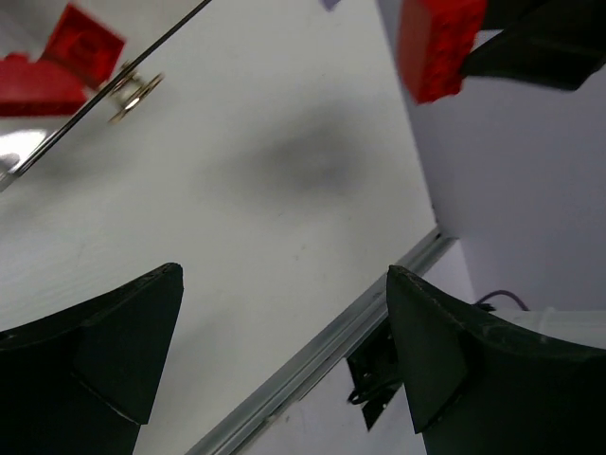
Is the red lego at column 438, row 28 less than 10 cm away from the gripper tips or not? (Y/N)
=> N
